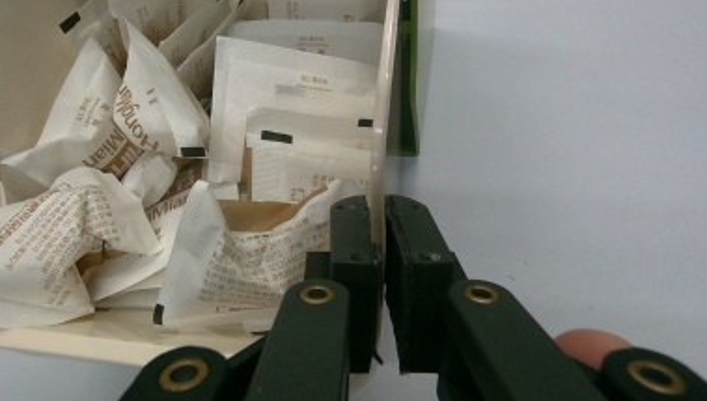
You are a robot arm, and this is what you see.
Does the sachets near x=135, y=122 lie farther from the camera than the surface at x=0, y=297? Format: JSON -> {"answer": true}
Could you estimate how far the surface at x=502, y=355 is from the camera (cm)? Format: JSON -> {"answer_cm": 5.7}
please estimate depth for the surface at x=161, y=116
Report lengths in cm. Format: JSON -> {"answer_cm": 12.4}
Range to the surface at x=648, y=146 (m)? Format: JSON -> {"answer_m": 0.199}
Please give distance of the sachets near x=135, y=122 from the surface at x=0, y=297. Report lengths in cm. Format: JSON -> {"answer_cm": 6.3}
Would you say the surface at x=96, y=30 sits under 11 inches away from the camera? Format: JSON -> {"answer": true}
